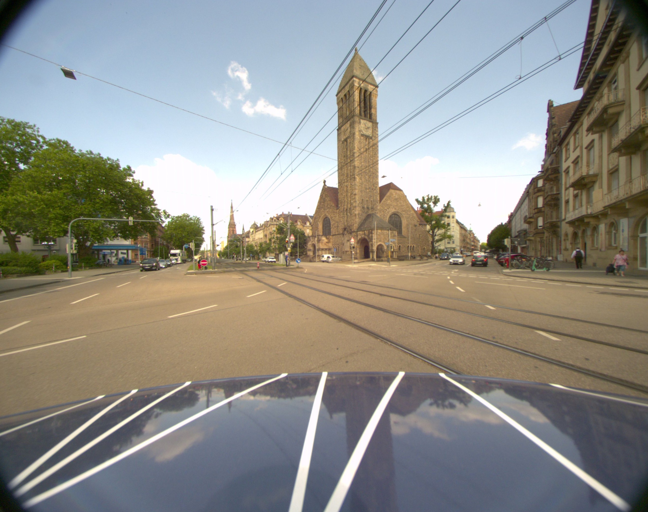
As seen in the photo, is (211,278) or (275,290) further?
(211,278)

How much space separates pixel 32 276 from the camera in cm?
2254

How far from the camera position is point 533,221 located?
4534 cm

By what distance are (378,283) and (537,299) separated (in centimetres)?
719

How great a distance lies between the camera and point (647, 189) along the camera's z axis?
11.4 meters

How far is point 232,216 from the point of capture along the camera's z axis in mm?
30557

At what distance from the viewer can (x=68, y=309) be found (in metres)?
8.01

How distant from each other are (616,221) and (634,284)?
7.20 m

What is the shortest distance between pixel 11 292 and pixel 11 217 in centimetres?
2740

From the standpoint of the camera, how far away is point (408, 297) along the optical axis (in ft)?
31.1

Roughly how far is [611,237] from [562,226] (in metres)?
13.9

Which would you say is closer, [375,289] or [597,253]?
[375,289]

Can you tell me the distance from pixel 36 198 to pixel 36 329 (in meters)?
41.7

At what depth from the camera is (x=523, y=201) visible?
67.2 m

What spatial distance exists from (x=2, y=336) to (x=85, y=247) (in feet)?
163

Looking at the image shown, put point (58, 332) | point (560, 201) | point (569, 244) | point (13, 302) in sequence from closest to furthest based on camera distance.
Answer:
point (58, 332)
point (13, 302)
point (569, 244)
point (560, 201)

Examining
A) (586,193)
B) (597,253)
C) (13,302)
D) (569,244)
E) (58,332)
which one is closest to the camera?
(58,332)

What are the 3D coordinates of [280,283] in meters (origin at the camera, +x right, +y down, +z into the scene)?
(-2.61, 1.48, 13.42)

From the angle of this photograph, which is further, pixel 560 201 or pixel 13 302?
pixel 560 201

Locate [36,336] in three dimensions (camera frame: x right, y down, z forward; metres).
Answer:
(-6.55, 1.76, 5.16)

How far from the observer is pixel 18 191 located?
31293 mm

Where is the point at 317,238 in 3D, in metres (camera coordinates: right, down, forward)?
(-2.07, -5.15, 59.51)

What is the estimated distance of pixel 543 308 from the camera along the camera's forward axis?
758cm
